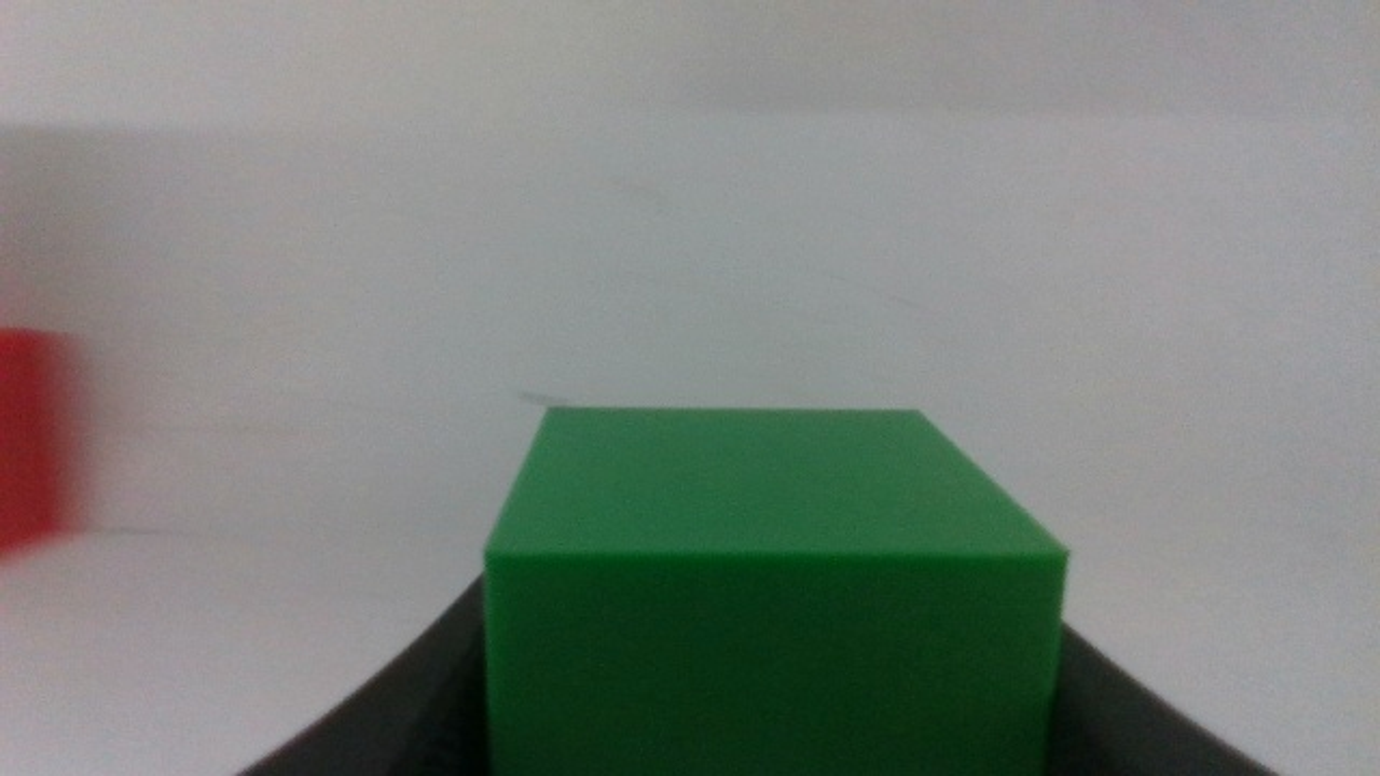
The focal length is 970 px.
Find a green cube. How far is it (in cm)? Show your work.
Position in the image: (779, 572)
Edges: (486, 591), (1064, 591)
Size in pixels = 1064 - 486 = 578 px
True size ≈ 6.2 cm
Depth = focal length × true size / size in pixels = 970 × 6.2 / 578 = 10.4 cm
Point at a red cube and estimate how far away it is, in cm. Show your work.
Position in the image: (33, 440)
Edges: (40, 333), (40, 542)
Size in pixels = 542 - 333 = 209 px
True size ≈ 5.4 cm
Depth = focal length × true size / size in pixels = 970 × 5.4 / 209 = 25.1 cm
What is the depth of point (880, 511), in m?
0.119
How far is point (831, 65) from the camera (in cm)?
25.8
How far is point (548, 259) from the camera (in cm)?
25.8
